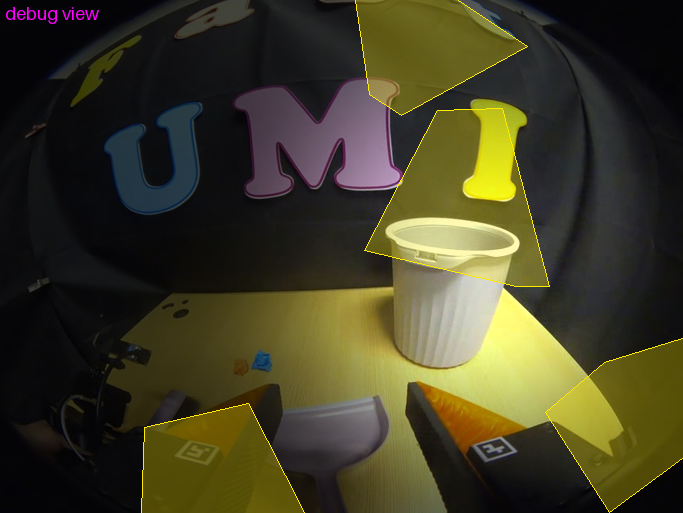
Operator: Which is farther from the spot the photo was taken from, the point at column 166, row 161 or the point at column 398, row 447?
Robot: The point at column 166, row 161.
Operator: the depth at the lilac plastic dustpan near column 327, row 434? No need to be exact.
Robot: 278 mm.
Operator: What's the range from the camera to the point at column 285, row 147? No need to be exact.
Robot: 526 mm.
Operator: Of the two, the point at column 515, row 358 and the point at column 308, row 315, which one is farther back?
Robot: The point at column 308, row 315.
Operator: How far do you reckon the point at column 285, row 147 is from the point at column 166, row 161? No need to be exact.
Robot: 318 mm.
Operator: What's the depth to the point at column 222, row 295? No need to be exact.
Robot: 717 mm.
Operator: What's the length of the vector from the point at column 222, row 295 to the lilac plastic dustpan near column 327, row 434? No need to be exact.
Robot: 575 mm.
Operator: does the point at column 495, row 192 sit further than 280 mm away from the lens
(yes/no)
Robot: Yes.
